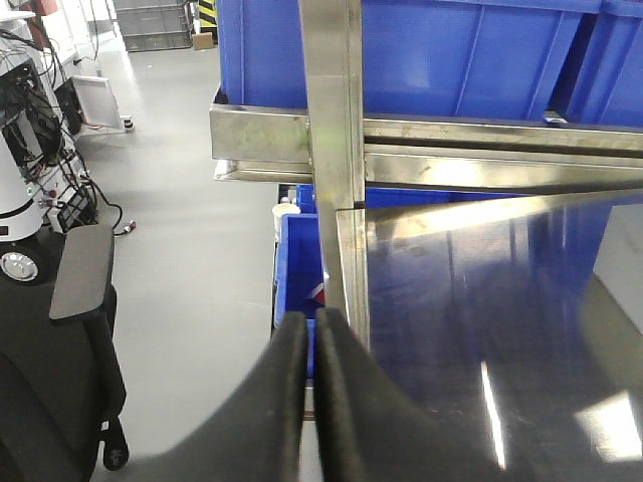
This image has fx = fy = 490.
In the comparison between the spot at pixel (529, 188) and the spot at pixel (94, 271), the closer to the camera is the spot at pixel (529, 188).
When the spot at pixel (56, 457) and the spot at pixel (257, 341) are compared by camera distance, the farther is the spot at pixel (257, 341).
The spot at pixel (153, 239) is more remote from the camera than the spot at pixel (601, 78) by 129.9 centimeters.
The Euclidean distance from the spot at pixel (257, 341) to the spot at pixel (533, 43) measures 112.9 centimeters.
